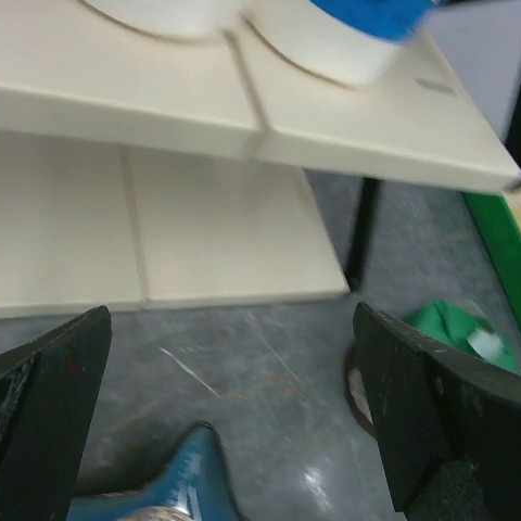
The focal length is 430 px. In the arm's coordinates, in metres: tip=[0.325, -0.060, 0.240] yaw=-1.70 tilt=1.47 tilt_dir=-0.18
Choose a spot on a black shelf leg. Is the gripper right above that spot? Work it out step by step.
Black shelf leg: pixel (366, 233)
Where the gripper would land: (109, 435)
Offset right in the image ≈ 0.237 m
Offset up in the image ≈ 0.221 m
Image right, in the arm's axes = (cos(yaw), sin(yaw)) = (cos(-1.70), sin(-1.70)) = (-0.129, -0.992)
Image up, in the arm's axes = (-sin(yaw), cos(yaw)) = (0.992, -0.129)
Move = offset right × image right + offset up × image up = 0.237 × (-0.129, -0.992) + 0.221 × (0.992, -0.129) = (0.189, -0.264) m
Target = tip + move = (0.325, -0.060) + (0.189, -0.264) = (0.514, -0.324) m
Distance to move = √(0.189² + (-0.264)²) = 0.325 m
Lined up (within 0.02 m)? 0.325 ≥ 0.02, so no
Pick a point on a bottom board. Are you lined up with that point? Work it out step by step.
Bottom board: pixel (208, 233)
Where the gripper would land: (109, 435)
Offset right in the image ≈ 0.062 m
Offset up in the image ≈ 0.191 m
Image right, in the arm's axes = (cos(yaw), sin(yaw)) = (cos(-1.70), sin(-1.70)) = (-0.129, -0.992)
Image up, in the arm's axes = (-sin(yaw), cos(yaw)) = (0.992, -0.129)
Move = offset right × image right + offset up × image up = 0.062 × (-0.129, -0.992) + 0.191 × (0.992, -0.129) = (0.181, -0.086) m
Target = tip + move = (0.325, -0.060) + (0.181, -0.086) = (0.506, -0.146) m
Distance to move = √(0.181² + (-0.086)²) = 0.200 m
Lined up (within 0.02 m)? 0.200 ≥ 0.02, so no
